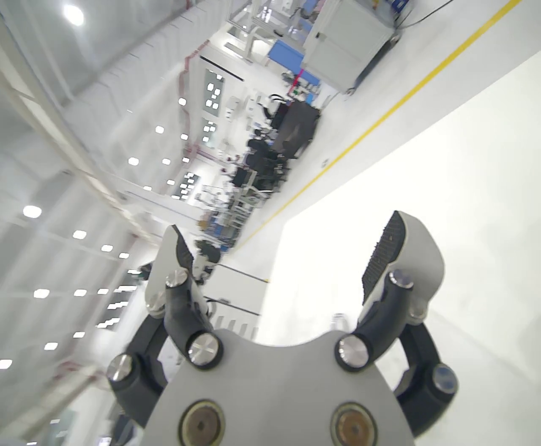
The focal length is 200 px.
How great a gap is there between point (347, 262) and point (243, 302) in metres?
2.09

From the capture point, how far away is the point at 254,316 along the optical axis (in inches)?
86.47

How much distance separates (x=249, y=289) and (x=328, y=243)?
2.03 meters

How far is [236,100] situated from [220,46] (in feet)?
5.99

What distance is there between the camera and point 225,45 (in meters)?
6.24

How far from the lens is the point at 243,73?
6.40 meters

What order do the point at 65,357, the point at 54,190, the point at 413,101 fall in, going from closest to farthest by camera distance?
1. the point at 413,101
2. the point at 54,190
3. the point at 65,357

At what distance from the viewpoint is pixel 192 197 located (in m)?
6.44

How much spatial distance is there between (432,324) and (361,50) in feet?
10.53

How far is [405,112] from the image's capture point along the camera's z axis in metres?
1.54

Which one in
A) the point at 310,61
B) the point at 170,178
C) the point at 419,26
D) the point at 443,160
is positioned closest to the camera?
the point at 443,160

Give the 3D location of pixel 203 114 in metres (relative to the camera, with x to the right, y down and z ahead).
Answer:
(-2.208, -3.185, 6.390)

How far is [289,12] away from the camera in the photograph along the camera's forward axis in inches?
100.47

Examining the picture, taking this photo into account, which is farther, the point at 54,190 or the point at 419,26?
the point at 54,190

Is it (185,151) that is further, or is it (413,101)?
(185,151)

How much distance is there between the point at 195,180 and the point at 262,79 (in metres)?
3.97

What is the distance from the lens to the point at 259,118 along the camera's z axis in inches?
162.45

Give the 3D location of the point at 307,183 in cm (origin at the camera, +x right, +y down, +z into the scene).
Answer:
(55.3, -44.6, 305.6)

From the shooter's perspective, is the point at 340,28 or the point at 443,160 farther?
the point at 340,28

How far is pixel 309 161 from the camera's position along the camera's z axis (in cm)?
345.8

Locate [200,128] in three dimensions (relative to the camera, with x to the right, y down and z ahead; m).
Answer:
(-2.289, -2.753, 6.450)

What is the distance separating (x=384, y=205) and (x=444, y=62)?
5.752ft

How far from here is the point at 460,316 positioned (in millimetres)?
196
